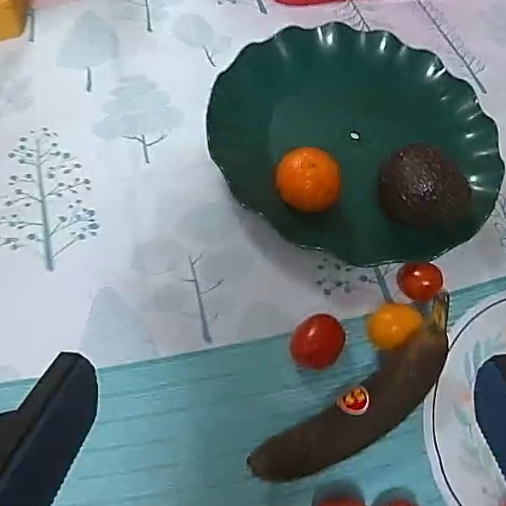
Question: What's the small orange fruit located at (x=308, y=175)'s width? Round it.
Answer: Close to 4 cm.

Question: For my lab report, what is the width of the dark green scalloped plate located at (x=341, y=90)? Round it.
Answer: That'd be about 24 cm.

Question: camera to the small orange fruit located at (x=308, y=175) distance pls
Round it.
Answer: I'd estimate 35 cm.

Question: Width of the red tomato located at (x=317, y=340) please. Round it.
Answer: Roughly 3 cm.

Question: Let me know the depth of the dark green scalloped plate located at (x=341, y=90). Round it.
Answer: It's 44 cm away.

